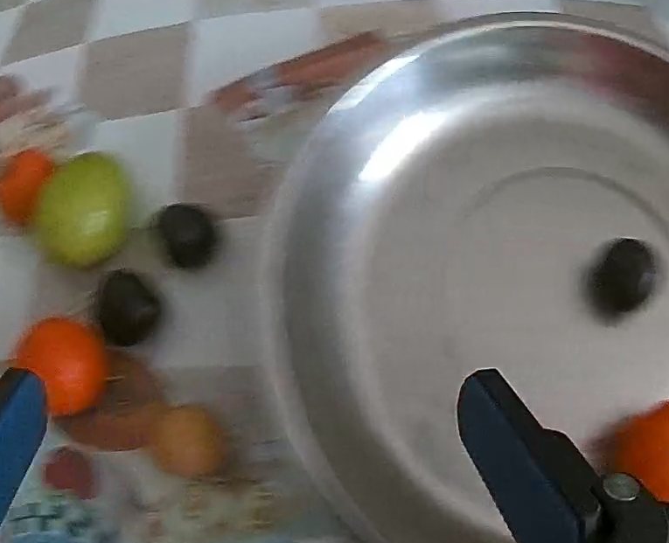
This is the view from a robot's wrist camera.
| distance from camera to the point at (x=614, y=385) | 18 centimeters |
| distance from camera to the point at (x=138, y=32) | 26 centimeters |
| distance from camera to the point at (x=563, y=340) | 19 centimeters |
| distance from camera to the point at (x=162, y=276) | 21 centimeters |
| distance from camera to the point at (x=227, y=113) | 24 centimeters |
| distance from camera to the point at (x=120, y=129) | 24 centimeters |
| the point at (x=394, y=105) camera distance | 21 centimeters |
